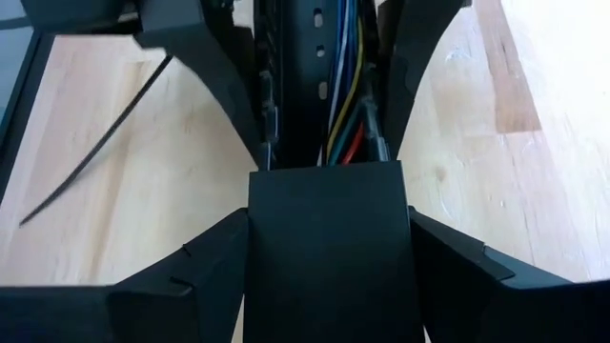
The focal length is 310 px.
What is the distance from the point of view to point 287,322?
81 millimetres

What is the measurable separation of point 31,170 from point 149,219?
8.5cm

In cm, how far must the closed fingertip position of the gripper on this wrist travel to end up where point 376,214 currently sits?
2.5

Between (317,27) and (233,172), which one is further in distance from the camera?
(233,172)

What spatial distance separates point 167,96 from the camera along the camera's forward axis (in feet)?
0.594

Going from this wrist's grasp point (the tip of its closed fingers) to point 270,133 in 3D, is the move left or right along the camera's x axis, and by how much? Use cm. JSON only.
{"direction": "left", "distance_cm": 2.4}

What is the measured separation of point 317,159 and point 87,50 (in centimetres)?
18.7

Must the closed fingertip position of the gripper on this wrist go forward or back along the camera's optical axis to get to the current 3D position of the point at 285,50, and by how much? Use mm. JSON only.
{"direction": "forward", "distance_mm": 22}

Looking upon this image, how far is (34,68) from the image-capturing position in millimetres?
206

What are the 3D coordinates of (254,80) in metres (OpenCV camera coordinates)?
(-0.020, -0.036, 0.121)

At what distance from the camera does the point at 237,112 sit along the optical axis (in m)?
0.118

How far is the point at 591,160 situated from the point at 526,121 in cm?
3.0

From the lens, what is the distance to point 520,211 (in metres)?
0.133

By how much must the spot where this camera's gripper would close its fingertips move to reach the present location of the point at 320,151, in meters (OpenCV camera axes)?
(-0.005, -0.027, 0.016)

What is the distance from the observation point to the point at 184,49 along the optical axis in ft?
0.319

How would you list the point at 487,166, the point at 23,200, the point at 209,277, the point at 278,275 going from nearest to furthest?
1. the point at 209,277
2. the point at 278,275
3. the point at 487,166
4. the point at 23,200

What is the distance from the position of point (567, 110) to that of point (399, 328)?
0.456ft

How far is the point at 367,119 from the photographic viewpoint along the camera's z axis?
4.44 inches

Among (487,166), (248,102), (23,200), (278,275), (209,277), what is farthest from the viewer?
(23,200)

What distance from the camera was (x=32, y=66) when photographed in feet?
0.679

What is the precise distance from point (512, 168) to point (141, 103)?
199 mm

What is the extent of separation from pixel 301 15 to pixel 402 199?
0.309 ft

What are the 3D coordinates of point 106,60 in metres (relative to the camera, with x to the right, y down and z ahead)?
(-0.129, -0.073, 0.199)

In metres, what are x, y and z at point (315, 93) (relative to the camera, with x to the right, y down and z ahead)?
(0.004, -0.032, 0.127)

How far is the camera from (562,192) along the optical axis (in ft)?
0.436

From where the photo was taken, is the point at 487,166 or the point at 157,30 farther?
the point at 487,166

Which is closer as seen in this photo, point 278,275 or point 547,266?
point 278,275
